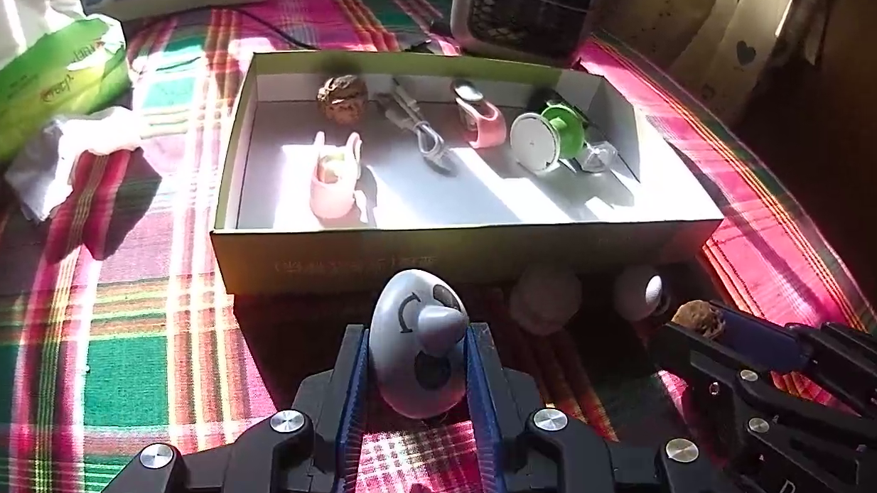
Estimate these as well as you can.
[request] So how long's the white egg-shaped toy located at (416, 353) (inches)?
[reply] roughly 1.7 inches
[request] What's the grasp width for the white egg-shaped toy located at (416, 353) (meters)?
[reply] roughly 0.024 meters
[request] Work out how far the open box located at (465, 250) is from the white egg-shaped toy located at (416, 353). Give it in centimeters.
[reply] roughly 5.9 centimeters
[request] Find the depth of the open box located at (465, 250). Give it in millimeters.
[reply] roughly 162 millimeters
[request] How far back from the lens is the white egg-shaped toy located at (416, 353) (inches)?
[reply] roughly 4.4 inches
